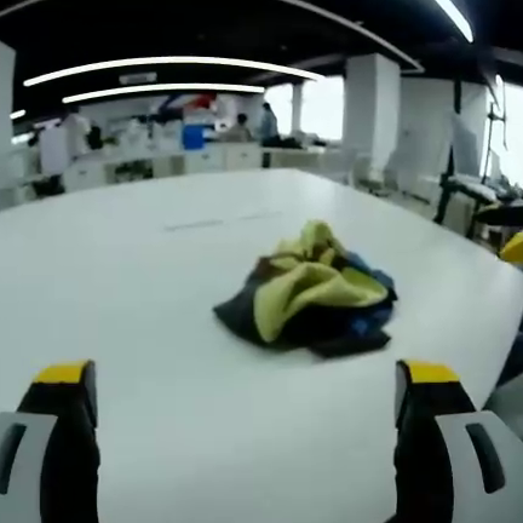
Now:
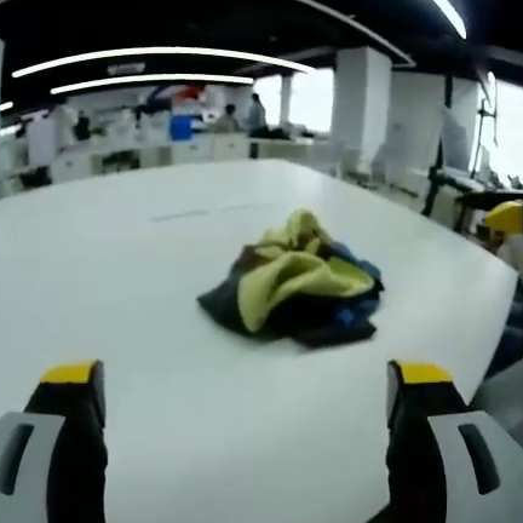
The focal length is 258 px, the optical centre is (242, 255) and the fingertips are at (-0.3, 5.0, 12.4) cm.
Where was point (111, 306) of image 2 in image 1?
[124, 314]
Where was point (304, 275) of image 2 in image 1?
[318, 286]
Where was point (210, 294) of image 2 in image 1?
[226, 305]
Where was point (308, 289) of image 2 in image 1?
[322, 300]
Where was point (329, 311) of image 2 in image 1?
[344, 322]
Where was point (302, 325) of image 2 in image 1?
[317, 335]
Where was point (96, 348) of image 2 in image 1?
[101, 352]
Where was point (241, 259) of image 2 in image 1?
[257, 270]
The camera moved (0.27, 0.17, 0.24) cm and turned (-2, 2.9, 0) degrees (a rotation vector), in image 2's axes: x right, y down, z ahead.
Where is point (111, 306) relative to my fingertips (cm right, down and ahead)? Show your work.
Same point in image 1: (124, 314)
Lens distortion: too large to triangulate
Estimated depth ≈ 27.9 cm
Right of the camera ≈ -15.9 cm
Down from the camera ≈ 6.2 cm
Offset = (right, down, depth) - fingertips = (-15.9, 6.2, 27.9) - (-0.3, 5.0, 12.4) = (-15.6, 1.2, 15.5) cm
Would closing now pinch that exact spot? no
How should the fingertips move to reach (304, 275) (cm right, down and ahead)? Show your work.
Same point in image 1: (318, 286)
Lens distortion: small
Corrected for the turn = (318, 286) rotated by (2, -2.9, 0) degrees = (304, 277)
Disparity in y = 277 - 275 = 2 px, too small to triangulate
Estimated depth ≈ 25.1 cm
Right of the camera = (x - centre x) * depth / focal length = (304 - 242) * 25.1 / 258 = 6.0 cm
Down from the camera = (y - centre y) * depth / focal length = (275 - 255) * 25.1 / 258 = 1.9 cm
Offset = (right, down, depth) - fingertips = (6.0, 1.9, 25.1) - (-0.3, 5.0, 12.4) = (6.3, -3.1, 12.7) cm
Would closing now pinch that exact spot? no
